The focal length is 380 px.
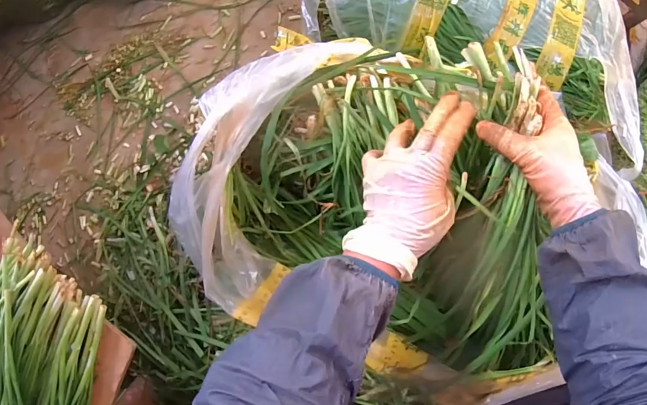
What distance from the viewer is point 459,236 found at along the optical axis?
13.39 inches

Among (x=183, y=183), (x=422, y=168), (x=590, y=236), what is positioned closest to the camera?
(x=590, y=236)

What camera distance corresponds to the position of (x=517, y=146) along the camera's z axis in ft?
0.924

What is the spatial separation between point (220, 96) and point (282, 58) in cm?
7.9

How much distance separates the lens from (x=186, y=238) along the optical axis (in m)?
0.449

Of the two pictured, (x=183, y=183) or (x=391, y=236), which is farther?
(x=183, y=183)

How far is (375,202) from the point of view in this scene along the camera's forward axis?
0.317m

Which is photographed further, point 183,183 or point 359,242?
point 183,183

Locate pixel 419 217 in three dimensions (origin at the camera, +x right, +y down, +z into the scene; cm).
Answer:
(7.5, 1.2, 29.1)

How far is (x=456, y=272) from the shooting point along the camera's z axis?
14.08 inches

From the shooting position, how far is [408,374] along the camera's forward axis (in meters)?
0.401

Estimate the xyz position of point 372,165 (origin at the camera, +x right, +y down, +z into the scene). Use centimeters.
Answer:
(4.3, -3.3, 33.7)

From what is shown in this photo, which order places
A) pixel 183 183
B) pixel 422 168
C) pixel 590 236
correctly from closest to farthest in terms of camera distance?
pixel 590 236
pixel 422 168
pixel 183 183

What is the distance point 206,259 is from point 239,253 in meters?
0.048

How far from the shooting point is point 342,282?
262 millimetres

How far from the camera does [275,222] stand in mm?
472

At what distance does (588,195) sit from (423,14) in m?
0.385

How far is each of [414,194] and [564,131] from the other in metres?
0.144

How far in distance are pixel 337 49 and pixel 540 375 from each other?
46.0cm

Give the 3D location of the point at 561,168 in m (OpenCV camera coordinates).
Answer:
(0.190, -0.032, 0.264)

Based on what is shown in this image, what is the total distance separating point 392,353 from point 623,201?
0.338m

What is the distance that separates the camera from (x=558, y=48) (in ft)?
1.664
